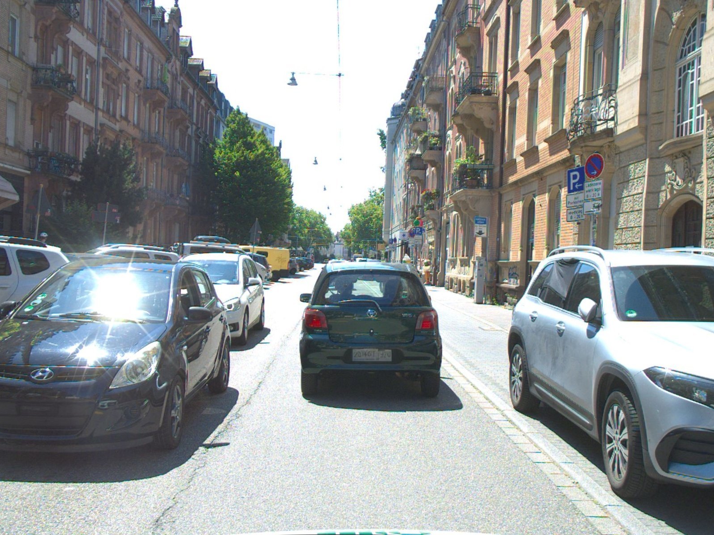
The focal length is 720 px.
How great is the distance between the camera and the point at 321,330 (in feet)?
25.7

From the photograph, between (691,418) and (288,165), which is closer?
(691,418)

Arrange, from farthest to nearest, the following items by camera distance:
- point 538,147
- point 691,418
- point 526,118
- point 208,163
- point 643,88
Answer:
1. point 208,163
2. point 526,118
3. point 538,147
4. point 643,88
5. point 691,418

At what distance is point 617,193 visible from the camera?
1587cm

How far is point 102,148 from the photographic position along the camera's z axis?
34847mm

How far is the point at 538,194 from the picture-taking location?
22.5 metres

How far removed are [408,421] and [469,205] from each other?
24.2 metres

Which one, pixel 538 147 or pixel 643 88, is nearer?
pixel 643 88

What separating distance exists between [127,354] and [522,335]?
13.3 ft

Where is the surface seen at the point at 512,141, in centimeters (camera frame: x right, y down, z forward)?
(579, -445, 2696)

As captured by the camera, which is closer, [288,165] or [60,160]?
[60,160]

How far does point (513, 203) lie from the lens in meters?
25.7

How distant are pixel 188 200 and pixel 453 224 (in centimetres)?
2714

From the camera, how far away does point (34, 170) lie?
31767 millimetres

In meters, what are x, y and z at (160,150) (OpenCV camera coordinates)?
(-14.02, -7.93, 50.99)

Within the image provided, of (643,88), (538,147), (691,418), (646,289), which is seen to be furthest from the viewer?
(538,147)

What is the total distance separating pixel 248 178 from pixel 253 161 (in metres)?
1.43

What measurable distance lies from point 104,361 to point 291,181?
228 feet

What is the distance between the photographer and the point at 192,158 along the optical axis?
65.2 meters

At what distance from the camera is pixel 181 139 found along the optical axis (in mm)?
61277

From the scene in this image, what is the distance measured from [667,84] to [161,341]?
12.0 metres

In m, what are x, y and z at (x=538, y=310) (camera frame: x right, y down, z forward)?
(1.84, 0.42, 7.38)

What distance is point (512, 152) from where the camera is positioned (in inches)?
1061
